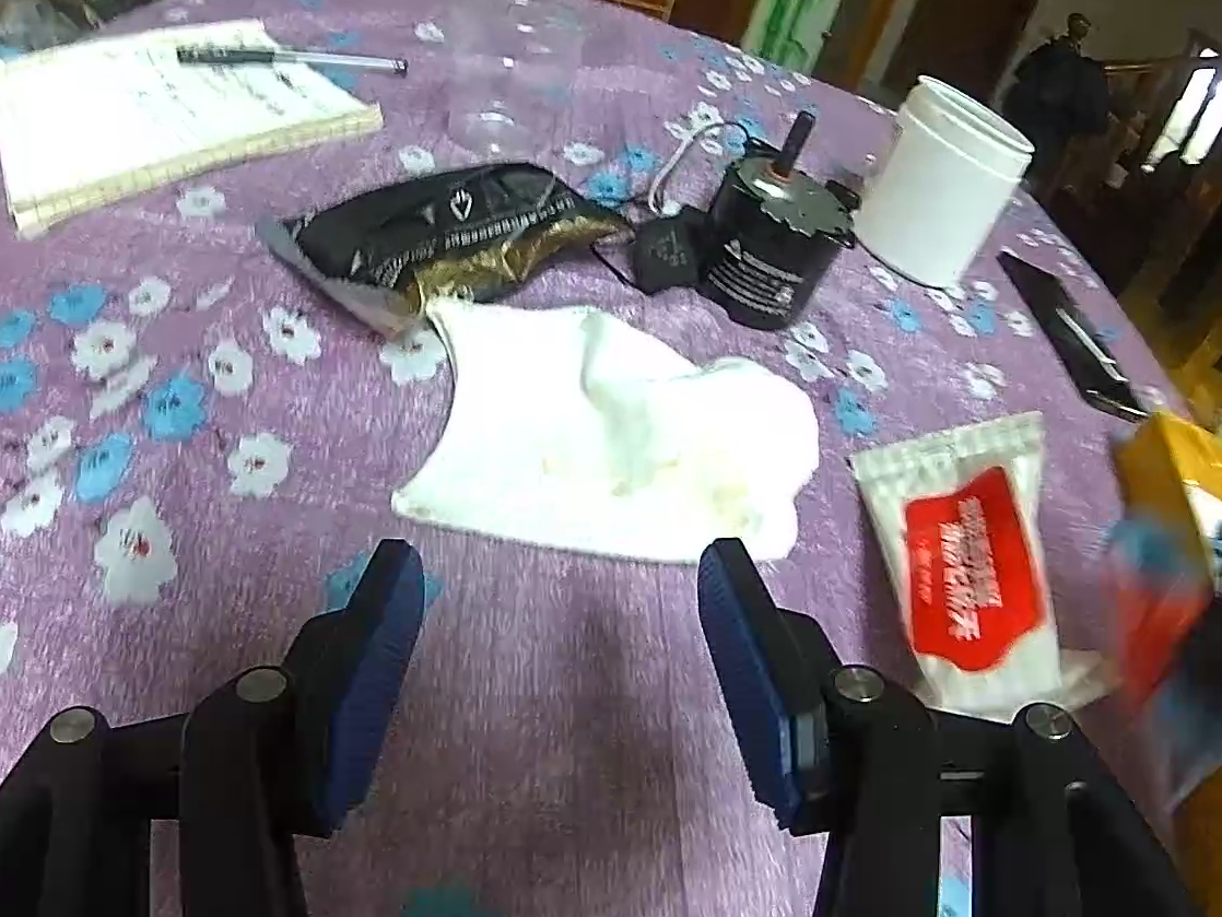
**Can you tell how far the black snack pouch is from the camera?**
About 23.4cm.

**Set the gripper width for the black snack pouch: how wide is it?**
About 4.4cm.

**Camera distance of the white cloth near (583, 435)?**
About 20.1cm.

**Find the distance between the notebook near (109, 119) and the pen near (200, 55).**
About 9.3cm.

